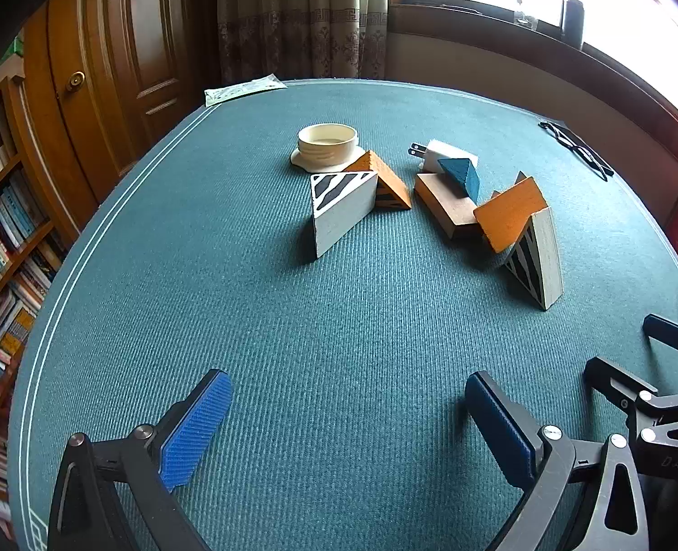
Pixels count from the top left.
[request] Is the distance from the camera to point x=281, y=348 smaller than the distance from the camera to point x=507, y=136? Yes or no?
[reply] yes
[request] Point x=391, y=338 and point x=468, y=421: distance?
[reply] 5.4 cm
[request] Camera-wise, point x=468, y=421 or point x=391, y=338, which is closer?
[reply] point x=468, y=421
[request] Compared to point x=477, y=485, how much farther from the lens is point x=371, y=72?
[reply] 65.5 cm
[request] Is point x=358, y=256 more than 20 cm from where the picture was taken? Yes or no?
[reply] no
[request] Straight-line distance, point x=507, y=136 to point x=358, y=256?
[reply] 32.3 cm
